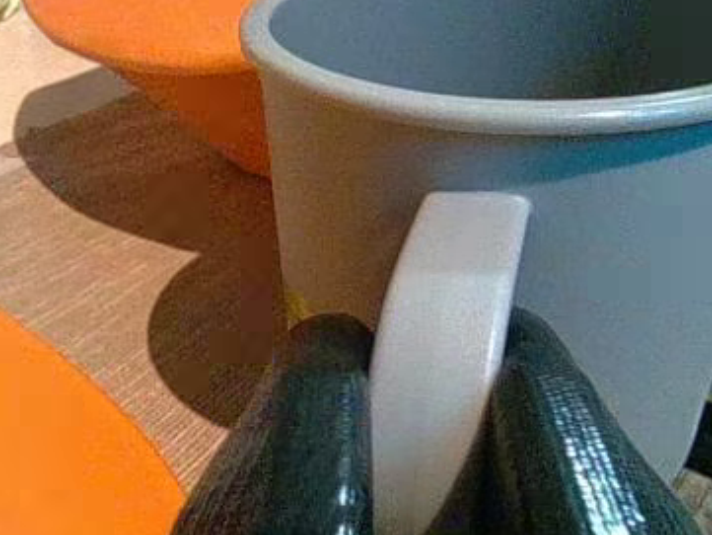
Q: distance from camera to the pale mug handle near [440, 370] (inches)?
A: 3.0
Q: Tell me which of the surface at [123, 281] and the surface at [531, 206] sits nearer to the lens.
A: surface at [531, 206]
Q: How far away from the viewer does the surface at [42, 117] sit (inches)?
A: 11.7
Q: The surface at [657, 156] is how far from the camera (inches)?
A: 3.8
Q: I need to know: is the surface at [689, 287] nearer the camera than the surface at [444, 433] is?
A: No.
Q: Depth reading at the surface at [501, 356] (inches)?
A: 3.1
